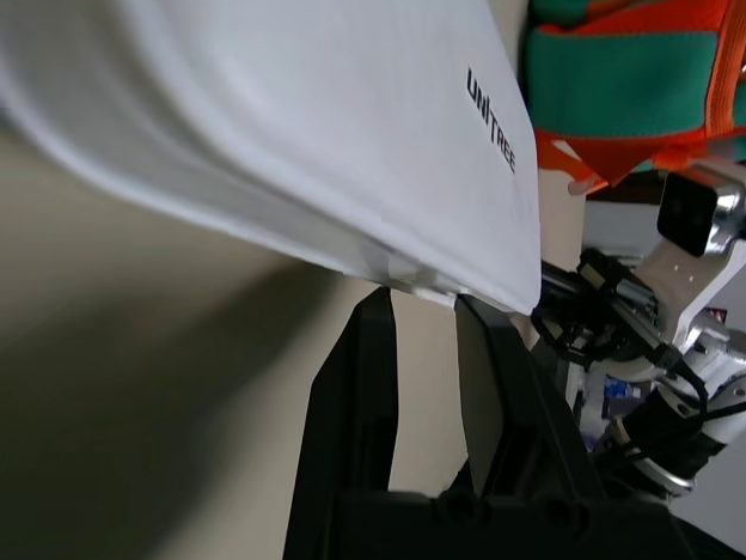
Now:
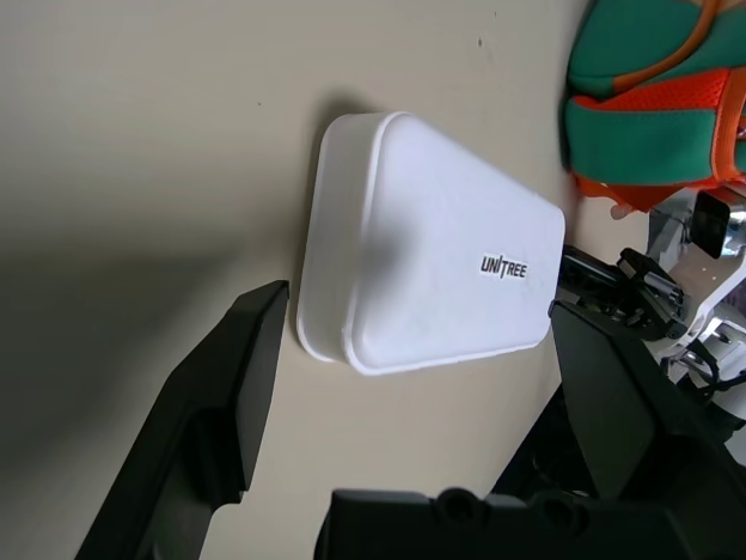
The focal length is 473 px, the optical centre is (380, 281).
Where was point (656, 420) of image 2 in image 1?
on the gripper
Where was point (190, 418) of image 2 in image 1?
on the gripper
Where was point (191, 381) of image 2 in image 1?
on the gripper
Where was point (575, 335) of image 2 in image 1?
on the gripper
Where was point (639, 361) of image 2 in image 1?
on the gripper
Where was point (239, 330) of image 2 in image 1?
on the gripper
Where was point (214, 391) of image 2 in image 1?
on the gripper
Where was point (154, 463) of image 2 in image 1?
on the gripper
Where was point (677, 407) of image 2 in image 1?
on the gripper
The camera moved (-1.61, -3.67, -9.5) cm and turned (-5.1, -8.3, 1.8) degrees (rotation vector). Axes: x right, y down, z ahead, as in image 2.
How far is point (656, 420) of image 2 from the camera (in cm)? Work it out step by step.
In image 1: it moves with the camera, so can't triangulate
Estimated depth ≈ 8.1 cm
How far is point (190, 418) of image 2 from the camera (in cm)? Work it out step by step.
In image 1: it moves with the camera, so can't triangulate
Estimated depth ≈ 7.3 cm
